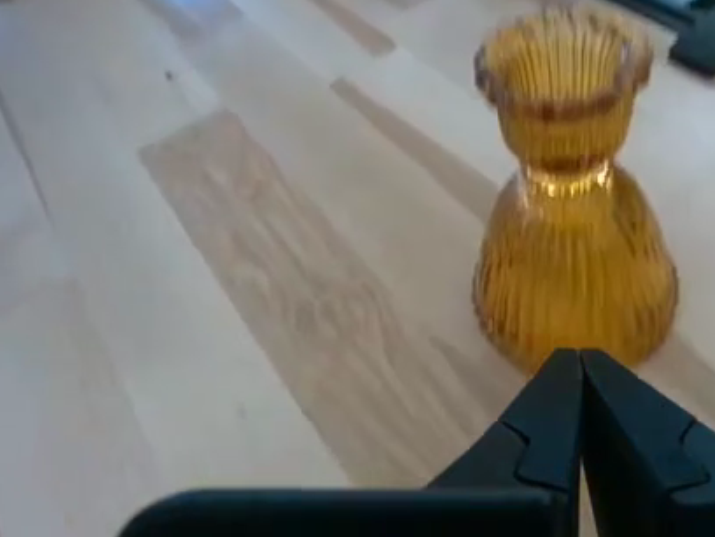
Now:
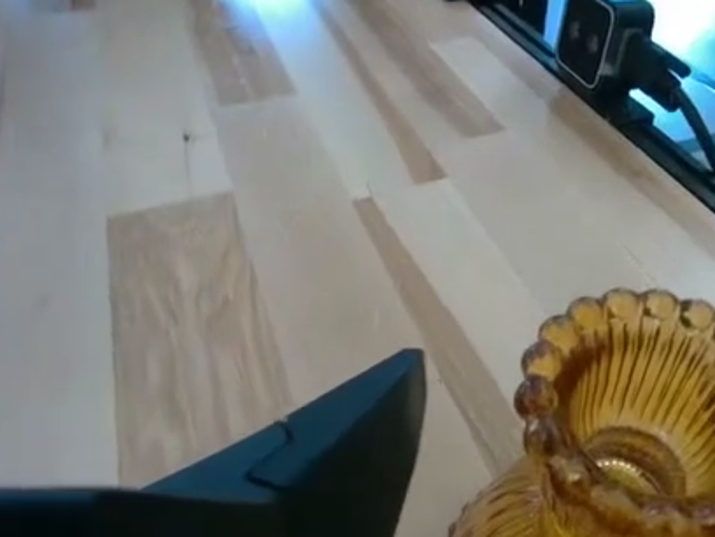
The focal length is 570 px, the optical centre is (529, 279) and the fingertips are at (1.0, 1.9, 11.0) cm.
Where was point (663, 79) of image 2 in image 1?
out of view
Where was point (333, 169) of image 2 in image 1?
[302, 65]
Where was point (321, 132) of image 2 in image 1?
[279, 40]
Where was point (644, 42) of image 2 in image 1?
out of view
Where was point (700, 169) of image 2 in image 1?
out of view
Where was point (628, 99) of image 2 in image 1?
out of view
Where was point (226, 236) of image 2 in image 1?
[237, 137]
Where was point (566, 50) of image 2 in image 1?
out of view
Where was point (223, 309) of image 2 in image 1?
[259, 188]
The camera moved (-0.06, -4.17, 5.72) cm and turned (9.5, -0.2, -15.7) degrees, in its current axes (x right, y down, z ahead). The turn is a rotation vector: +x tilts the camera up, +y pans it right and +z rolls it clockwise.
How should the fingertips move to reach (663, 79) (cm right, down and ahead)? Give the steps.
In image 1: out of view, so can't triangulate
Depth ≈ 29.0 cm
Right of the camera = (x - centre x) · depth / focal length = (663 - 529) · 29.0 / 570 = 6.8 cm
Down from the camera = (y - centre y) · depth / focal length = (79 - 279) · 29.0 / 570 = -10.2 cm
From the fingertips = (right, down, depth) - fingertips = (6.8, -10.2, 29.0) - (1.0, 1.9, 11.0) = (5.8, -12.1, 18.0) cm
Would the fingertips close on that exact spot? no
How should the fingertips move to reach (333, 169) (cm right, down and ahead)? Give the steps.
In image 1: (302, 65)
Lens distortion: small
Without the rotation = (302, 65) rotated by (-9.5, 0.2, 15.7) degrees = (367, 117)
Shift in y = 117 - 169 = -52 px
Pixels from centre = 117 - 279 = -162 px
Depth = (focal length · move down - pixels from centre · move ahead) / shift = (570 · (-4.17) - (-162) · 5.72) / (-52) = (-2376.9 - (-926.64)) / (-52) = -1450.26 / (-52) = 27.9 cm
Right of the camera = (x - centre x) · depth / focal length = (333 - 529) · 27.9 / 570 = -9.6 cm
Down from the camera = (y - centre y) · depth / focal length = (169 - 279) · 27.9 / 570 = -5.4 cm
From the fingertips = (right, down, depth) - fingertips = (-9.6, -5.4, 27.9) - (1.0, 1.9, 11.0) = (-10.6, -7.3, 16.9) cm
Would the fingertips close on that exact spot? no
